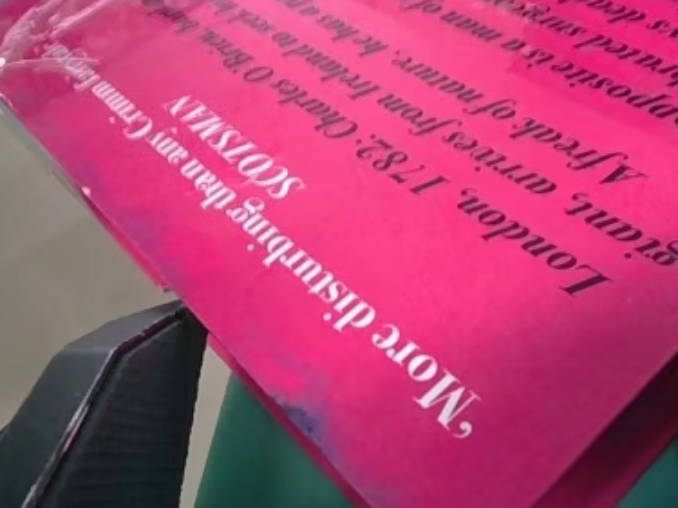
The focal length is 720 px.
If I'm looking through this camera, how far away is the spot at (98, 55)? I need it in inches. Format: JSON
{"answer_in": 5.4}
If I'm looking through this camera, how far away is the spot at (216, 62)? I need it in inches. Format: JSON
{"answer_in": 5.0}
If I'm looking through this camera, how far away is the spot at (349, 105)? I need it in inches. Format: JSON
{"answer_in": 4.4}
